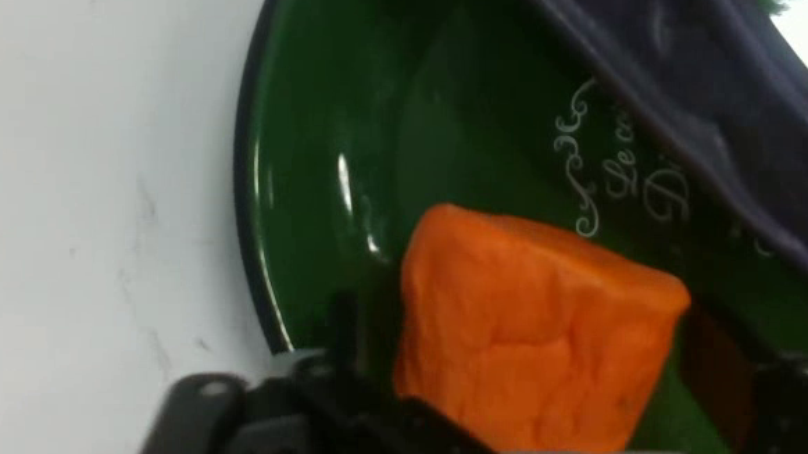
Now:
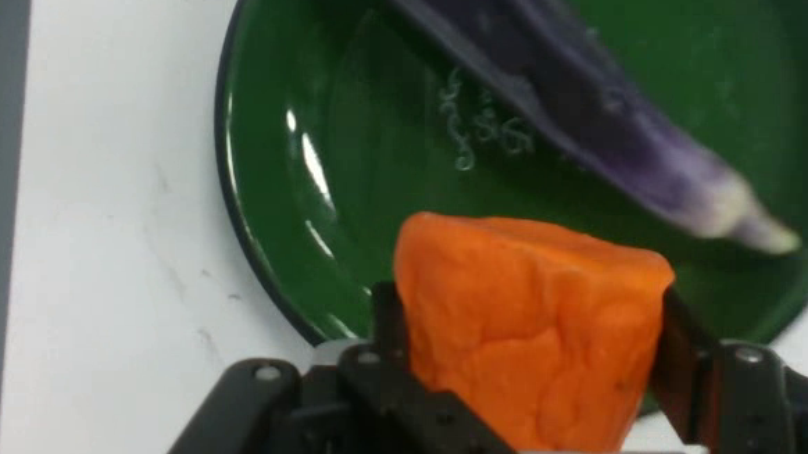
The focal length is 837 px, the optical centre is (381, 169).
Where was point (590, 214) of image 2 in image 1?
[767, 320]
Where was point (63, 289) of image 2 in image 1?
[0, 344]
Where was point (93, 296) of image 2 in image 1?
[41, 358]
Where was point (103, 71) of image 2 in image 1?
[76, 43]
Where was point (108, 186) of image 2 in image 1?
[73, 206]
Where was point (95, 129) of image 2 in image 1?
[59, 124]
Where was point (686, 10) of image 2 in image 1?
out of view
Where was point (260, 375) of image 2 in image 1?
on the gripper
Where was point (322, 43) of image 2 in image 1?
[393, 35]
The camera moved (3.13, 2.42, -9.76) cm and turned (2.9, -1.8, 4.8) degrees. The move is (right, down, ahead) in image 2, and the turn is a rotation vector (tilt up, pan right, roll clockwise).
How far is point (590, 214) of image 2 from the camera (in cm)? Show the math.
Same point in image 1: (767, 320)
Lens distortion: small
Without the rotation = (767, 320) rotated by (-2.9, 1.8, -4.8) degrees = (817, 332)
Parallax in x = 817 - 590 = 227 px
Pixels from centre = 817 - 381 = 436 px
Depth = (focal length × move right - pixels from centre × move ahead) / parallax = (837 × 3.13 - 436 × (-9.76)) / 227 = (2619.81 - (-4255.36)) / 227 = 6875.17 / 227 = 30.3 cm
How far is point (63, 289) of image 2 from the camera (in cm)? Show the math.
Same point in image 1: (0, 344)
Lens distortion: small
Without the rotation = (0, 344) rotated by (-2.9, 1.8, -4.8) degrees = (44, 416)
Parallax in y = 416 - 289 = 127 px
Pixels from centre = 416 - 169 = 247 px
Depth = (focal length × move down - pixels from centre × move ahead) / parallax = (837 × 2.42 - 247 × (-9.76)) / 127 = (2025.54 - (-2410.72)) / 127 = 4436.26 / 127 = 34.9 cm
